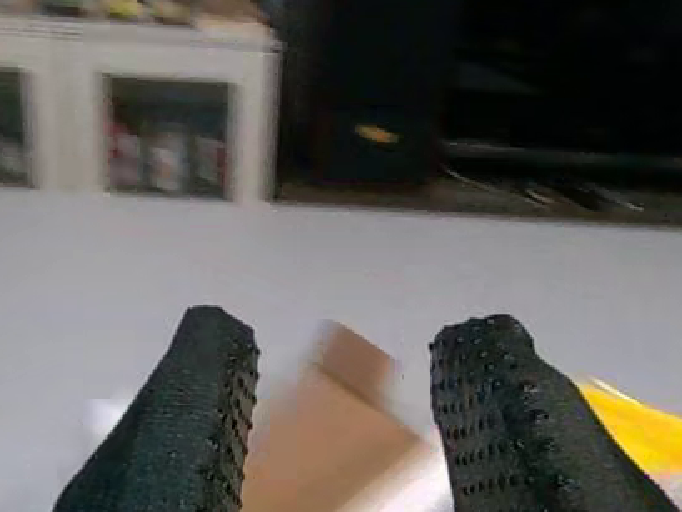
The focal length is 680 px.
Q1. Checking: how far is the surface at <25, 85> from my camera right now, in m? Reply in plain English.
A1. The depth of the surface at <25, 85> is 1.130 metres.

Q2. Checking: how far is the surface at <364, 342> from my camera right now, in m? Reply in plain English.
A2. The depth of the surface at <364, 342> is 0.356 metres.

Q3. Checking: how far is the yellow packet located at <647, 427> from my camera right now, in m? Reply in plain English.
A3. The depth of the yellow packet located at <647, 427> is 0.296 metres.

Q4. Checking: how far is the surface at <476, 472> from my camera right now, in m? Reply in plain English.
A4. The depth of the surface at <476, 472> is 0.086 metres.

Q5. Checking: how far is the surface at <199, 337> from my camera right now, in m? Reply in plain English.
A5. The depth of the surface at <199, 337> is 0.089 metres.

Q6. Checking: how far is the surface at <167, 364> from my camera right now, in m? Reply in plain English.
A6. The depth of the surface at <167, 364> is 0.081 metres.

